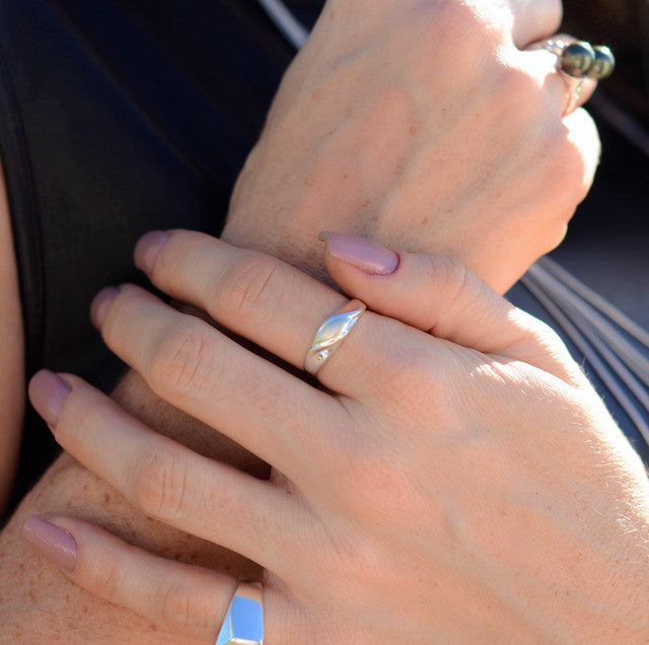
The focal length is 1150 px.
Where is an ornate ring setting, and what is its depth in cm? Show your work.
Location: (332, 335)
Opposite edges: (305, 370), (359, 300)
Size in the image = √((359 − 305)² + (370 − 300)²) = 88 px
Physical size ≈ 1.8 cm
Distance = focal length × physical size ÷ size in the image = 1150 × 1.8 ÷ 88 = 23.5 cm
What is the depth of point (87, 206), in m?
0.274
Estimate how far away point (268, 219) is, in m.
0.259
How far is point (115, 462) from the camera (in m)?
0.241
